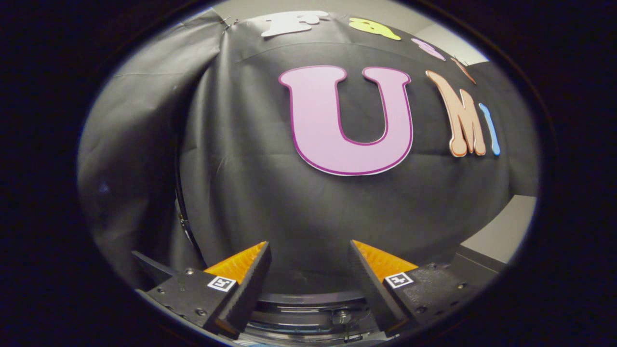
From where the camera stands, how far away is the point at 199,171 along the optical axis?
10.90 inches

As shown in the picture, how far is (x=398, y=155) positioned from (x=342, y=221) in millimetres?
204

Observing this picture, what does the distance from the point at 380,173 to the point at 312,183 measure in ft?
0.473

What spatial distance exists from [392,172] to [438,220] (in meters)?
0.222

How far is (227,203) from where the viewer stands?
30.7 centimetres

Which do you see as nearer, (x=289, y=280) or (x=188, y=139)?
(x=188, y=139)

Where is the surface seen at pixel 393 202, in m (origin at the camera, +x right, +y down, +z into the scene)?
(0.179, 0.058, 0.316)

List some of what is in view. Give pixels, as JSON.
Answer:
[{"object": "washing machine", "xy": [308, 301]}, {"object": "metal fitting", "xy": [341, 317]}]

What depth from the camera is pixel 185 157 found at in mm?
267

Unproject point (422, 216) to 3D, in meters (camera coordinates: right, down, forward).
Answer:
(0.275, 0.106, 0.316)

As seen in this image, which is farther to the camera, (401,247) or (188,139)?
(401,247)

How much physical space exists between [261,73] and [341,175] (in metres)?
0.349

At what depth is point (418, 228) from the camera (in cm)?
31.8

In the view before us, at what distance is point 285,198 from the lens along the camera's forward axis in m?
0.318

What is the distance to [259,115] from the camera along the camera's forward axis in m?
0.304

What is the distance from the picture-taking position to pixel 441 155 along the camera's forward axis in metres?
0.302

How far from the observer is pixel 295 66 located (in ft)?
0.949
